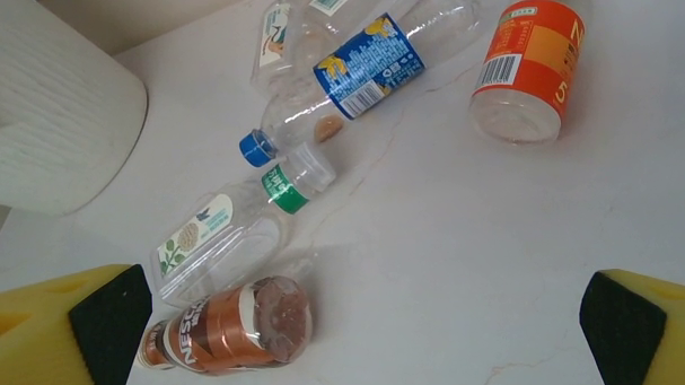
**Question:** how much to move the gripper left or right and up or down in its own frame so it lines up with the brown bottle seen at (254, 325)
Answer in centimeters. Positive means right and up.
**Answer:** -6.7, -15.6

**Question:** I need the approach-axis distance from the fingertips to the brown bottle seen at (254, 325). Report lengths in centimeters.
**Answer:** 11.9

